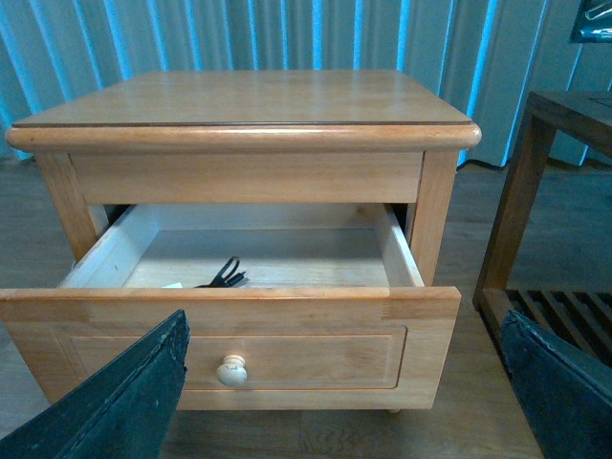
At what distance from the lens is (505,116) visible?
4.680 feet

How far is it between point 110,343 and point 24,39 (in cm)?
167.4

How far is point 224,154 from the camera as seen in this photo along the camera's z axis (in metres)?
0.39

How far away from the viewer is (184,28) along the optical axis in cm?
137.5

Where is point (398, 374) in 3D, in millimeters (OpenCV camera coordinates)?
(83, 127, 343)

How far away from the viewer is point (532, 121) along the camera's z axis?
630 millimetres

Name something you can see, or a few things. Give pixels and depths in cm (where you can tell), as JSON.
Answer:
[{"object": "cable", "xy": [222, 276]}, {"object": "drawer", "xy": [230, 353], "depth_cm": 32.6}, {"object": "dark wooden slatted rack", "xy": [518, 207], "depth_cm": 71.2}]

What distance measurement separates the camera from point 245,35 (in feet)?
4.52

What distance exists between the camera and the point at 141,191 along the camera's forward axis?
41.4 centimetres

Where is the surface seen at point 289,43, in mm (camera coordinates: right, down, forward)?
(-64, -703, 1396)

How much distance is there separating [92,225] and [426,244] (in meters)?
0.39

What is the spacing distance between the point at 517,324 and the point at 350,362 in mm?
256

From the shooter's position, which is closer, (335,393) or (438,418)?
(335,393)

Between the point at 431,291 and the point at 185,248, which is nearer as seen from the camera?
the point at 431,291

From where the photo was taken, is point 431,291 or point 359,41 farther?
point 359,41

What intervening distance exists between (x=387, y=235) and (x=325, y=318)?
20.3cm

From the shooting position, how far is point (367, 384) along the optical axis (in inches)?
13.76

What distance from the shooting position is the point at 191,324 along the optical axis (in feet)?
1.01
